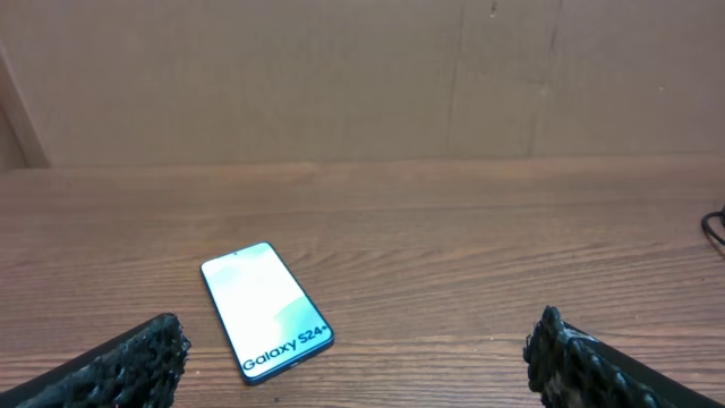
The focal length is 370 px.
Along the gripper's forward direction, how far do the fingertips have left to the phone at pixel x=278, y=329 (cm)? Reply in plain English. In the pointing direction, the distance still to close between the jaws and the phone at pixel x=278, y=329 is 15.3 cm.
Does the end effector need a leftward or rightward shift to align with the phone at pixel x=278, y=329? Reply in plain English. Relative to the gripper, the phone at pixel x=278, y=329 is on the left.
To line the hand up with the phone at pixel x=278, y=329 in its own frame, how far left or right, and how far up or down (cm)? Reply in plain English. To line the gripper up with the phone at pixel x=278, y=329 in its own frame, it should move 6.9 cm to the left and 15.1 cm down.
